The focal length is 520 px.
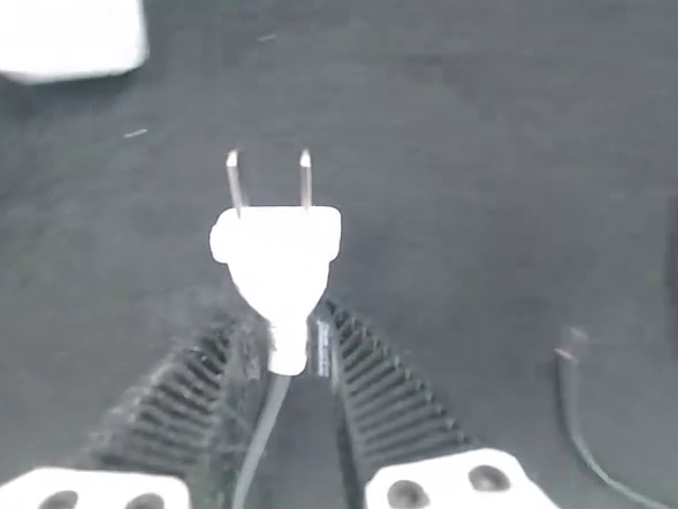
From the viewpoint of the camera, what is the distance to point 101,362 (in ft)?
0.527

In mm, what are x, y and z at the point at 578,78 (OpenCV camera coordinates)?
(78, -57, 173)

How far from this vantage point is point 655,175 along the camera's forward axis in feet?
0.616

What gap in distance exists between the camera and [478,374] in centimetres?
19.1

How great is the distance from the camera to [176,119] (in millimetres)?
149

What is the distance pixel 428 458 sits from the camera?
0.080 meters

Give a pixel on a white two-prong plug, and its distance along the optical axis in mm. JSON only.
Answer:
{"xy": [276, 252], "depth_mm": 109}

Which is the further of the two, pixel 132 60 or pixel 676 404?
pixel 676 404

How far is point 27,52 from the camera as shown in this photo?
120mm

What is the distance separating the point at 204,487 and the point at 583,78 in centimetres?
16.6

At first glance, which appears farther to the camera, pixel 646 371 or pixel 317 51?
pixel 646 371

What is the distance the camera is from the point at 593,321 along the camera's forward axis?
7.74 inches

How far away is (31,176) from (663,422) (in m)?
0.244

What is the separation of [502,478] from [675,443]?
0.188 meters

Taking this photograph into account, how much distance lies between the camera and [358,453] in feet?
0.271

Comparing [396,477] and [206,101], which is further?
[206,101]

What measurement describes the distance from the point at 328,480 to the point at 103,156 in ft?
0.433

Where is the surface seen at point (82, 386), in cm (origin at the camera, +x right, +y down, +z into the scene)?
(-7.9, 4.1, 16.1)
